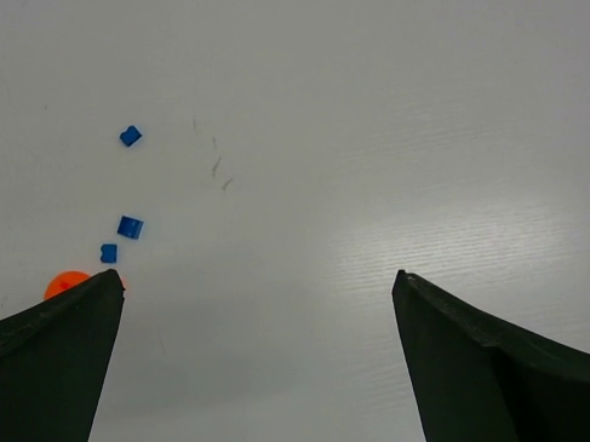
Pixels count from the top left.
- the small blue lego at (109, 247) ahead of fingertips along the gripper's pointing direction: 15 centimeters
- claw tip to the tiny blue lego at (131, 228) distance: 26 centimeters
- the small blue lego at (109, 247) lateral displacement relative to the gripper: Left by 13 centimeters
